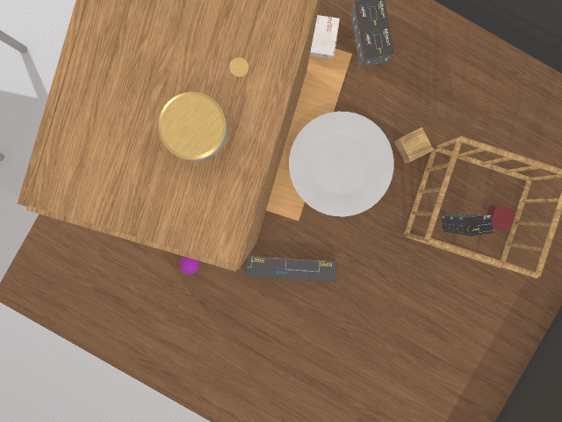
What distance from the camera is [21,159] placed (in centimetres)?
205.5

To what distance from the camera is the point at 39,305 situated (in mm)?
1339

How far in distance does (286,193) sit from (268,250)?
133 mm

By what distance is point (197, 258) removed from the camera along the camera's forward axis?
77.6 centimetres

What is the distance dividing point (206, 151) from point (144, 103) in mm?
114

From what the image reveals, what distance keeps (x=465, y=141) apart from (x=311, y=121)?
1.131 ft

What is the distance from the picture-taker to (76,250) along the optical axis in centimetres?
133.8

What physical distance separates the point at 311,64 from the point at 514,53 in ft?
1.497

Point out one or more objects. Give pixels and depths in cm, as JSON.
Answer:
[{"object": "box", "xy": [325, 37], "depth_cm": 130.3}, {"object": "coin", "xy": [239, 67], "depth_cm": 77.2}]

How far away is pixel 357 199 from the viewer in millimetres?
1324

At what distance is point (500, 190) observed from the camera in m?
1.337

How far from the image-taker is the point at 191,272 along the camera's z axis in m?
1.306

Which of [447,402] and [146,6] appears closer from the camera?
[146,6]

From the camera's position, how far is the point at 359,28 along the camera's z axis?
1.258m

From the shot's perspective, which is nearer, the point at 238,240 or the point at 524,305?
the point at 238,240

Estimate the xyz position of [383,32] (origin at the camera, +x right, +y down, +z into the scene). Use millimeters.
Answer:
(217, -377, 1258)

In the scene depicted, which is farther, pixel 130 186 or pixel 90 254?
pixel 90 254

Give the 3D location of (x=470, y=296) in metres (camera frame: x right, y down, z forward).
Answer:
(0.426, 0.193, 1.339)
